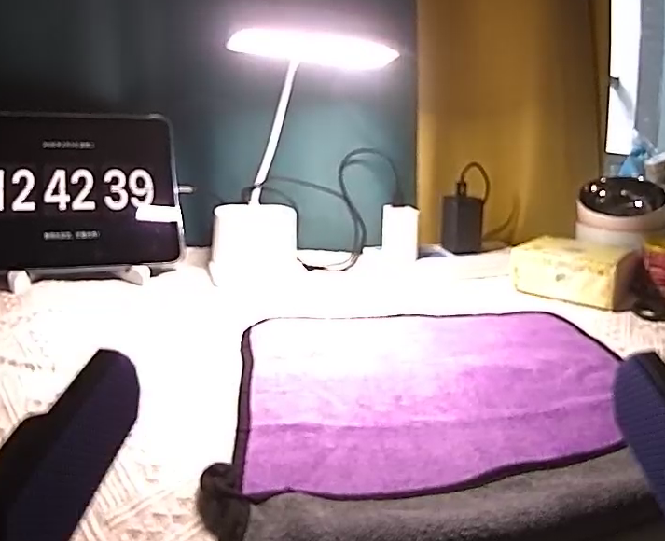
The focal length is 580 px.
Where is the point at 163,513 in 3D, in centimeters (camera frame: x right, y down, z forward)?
(-8.3, 12.1, 25.6)

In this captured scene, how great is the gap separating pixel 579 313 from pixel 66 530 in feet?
1.79

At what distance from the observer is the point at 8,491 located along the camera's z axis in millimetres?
73

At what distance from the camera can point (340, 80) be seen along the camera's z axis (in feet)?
2.11

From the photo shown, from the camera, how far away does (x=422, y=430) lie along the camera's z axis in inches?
13.35

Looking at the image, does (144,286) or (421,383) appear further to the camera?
(144,286)

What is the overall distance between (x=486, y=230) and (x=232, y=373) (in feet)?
1.46

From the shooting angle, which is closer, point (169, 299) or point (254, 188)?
point (169, 299)

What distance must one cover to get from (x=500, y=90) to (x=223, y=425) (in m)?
0.53

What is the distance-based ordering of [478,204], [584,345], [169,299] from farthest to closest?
[478,204] > [169,299] > [584,345]

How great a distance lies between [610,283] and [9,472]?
0.56 metres

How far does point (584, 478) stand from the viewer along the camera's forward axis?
0.26 metres

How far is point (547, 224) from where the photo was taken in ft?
2.37

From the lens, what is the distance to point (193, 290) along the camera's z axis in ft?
1.90

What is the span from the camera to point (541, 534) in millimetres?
224

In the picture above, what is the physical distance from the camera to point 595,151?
70.8cm

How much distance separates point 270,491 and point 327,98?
48.8 centimetres

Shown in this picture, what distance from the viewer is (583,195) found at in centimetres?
66.1

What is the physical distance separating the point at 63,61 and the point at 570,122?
639 mm

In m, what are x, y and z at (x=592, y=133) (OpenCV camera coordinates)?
(0.351, -0.178, 0.697)

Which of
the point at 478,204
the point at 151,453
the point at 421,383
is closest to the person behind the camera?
the point at 151,453

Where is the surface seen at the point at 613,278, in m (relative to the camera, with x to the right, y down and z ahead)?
(0.283, 0.014, 0.529)
